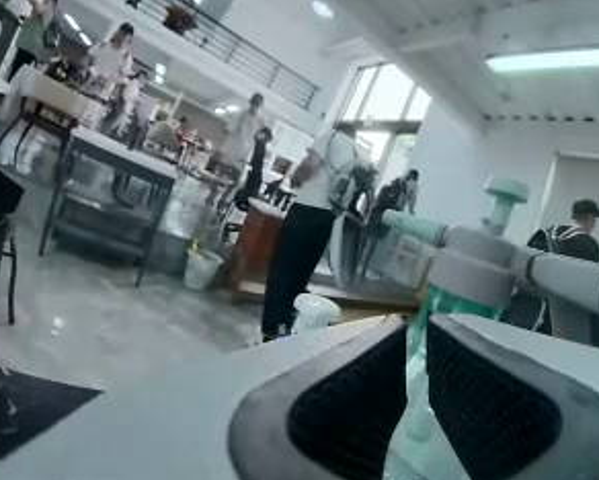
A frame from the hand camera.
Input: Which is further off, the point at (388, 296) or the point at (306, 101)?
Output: the point at (306, 101)
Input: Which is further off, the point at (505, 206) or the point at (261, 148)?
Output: the point at (261, 148)
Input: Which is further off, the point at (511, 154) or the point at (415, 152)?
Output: the point at (415, 152)
